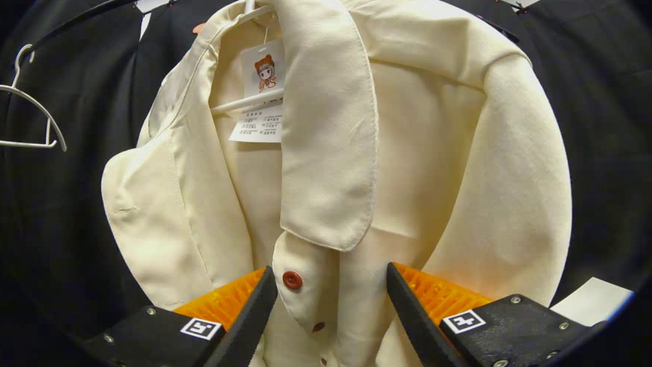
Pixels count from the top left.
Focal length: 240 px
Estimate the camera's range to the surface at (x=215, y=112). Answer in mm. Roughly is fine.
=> About 180 mm
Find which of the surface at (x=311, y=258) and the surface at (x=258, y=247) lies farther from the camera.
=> The surface at (x=258, y=247)
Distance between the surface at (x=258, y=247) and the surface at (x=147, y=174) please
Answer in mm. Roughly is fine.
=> About 118 mm
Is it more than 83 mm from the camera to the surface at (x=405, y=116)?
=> Yes
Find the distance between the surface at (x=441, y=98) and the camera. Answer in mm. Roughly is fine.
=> About 111 mm
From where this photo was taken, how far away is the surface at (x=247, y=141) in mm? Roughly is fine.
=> About 166 mm
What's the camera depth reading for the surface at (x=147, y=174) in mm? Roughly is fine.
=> About 151 mm
